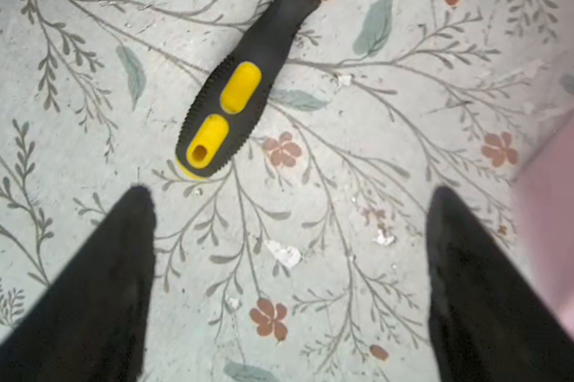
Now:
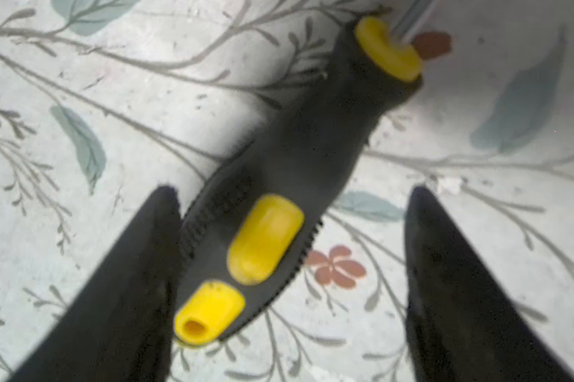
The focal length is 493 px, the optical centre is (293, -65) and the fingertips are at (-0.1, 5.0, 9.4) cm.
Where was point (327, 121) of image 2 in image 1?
[274, 16]
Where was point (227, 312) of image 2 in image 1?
[218, 136]
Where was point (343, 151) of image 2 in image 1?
[284, 33]
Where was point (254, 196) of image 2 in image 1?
[235, 64]
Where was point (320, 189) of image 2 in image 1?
[272, 56]
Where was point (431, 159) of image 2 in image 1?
[334, 63]
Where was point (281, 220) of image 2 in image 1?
[250, 74]
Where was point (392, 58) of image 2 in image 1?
out of view
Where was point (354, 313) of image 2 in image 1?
[295, 187]
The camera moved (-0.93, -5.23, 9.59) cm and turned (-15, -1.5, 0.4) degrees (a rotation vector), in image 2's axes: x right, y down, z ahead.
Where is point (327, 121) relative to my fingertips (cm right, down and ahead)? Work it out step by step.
In image 1: (274, 16)
Lens distortion: small
Corrected for the turn = (274, 16) rotated by (15, 1.5, -0.4) degrees = (287, -114)
Disparity in y = -114 - 121 = -235 px
Pixels from centre = -114 - (-65) = -49 px
Depth = (focal length * move down - pixels from centre * move ahead) / disparity = (493 * (-5.23) - (-49) * 9.59) / (-235) = (-2578.39 - (-469.91)) / (-235) = -2108.48 / (-235) = 9.0 cm
Right of the camera ≈ 0.6 cm
Down from the camera ≈ 3.2 cm
From the fingertips = (right, down, depth) - fingertips = (0.6, 3.2, 9.0) - (-0.1, 5.0, 9.4) = (0.7, -1.8, -0.4) cm
Between the fingers? no
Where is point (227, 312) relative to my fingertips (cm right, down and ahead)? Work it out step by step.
In image 1: (218, 136)
Lens distortion: small
Corrected for the turn = (218, 136) rotated by (15, 1.5, -0.4) degrees = (237, -3)
Disparity in y = -3 - 312 = -315 px
Pixels from centre = -3 - (-65) = 62 px
Depth = (focal length * move down - pixels from centre * move ahead) / disparity = (493 * (-5.23) - 62 * 9.59) / (-315) = (-2578.39 - 594.58) / (-315) = -3172.97 / (-315) = 10.1 cm
Right of the camera ≈ -1.3 cm
Down from the camera ≈ 7.3 cm
From the fingertips = (right, down, depth) - fingertips = (-1.3, 7.3, 10.1) - (-0.1, 5.0, 9.4) = (-1.2, 2.3, 0.7) cm
Between the fingers? no
